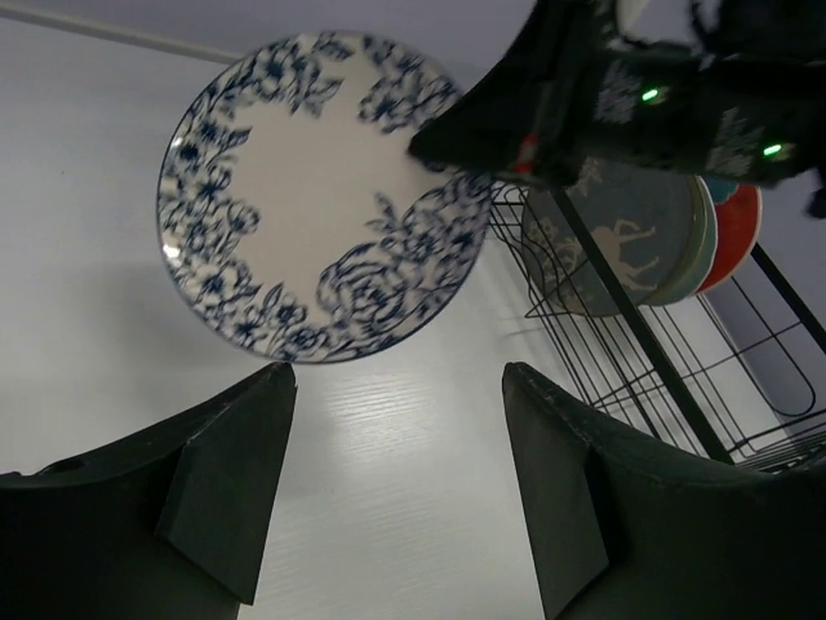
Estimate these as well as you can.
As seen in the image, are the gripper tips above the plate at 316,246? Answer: No.
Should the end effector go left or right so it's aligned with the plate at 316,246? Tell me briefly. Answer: My answer: left.
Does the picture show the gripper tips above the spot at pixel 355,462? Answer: Yes.
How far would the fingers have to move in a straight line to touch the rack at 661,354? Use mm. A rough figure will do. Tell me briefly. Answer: Around 329 mm, I'd say.
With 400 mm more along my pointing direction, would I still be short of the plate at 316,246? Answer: no
